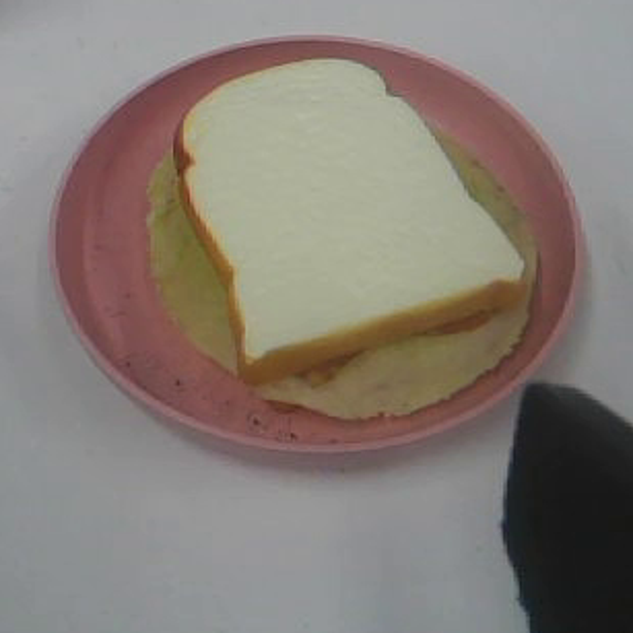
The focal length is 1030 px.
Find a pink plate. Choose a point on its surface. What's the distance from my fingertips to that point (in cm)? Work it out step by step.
Where the fingertips would meet: pixel (213, 462), depth ≈ 12.0 cm
Pink plate: pixel (132, 339), depth ≈ 40.6 cm
Forward = object depth − fingertip depth = 40.6 − 12.0 = 28.6 cm
Right of the fingertips ≈ -3.1 cm
Down from the fingertips ≈ 2.5 cm
Total distance = √(forward² + right² + down²) = √(28.6² + (-3.1)² + 2.5²) = 28.9 cm
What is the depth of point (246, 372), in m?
0.351
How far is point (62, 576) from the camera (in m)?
0.352
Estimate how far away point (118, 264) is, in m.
0.429
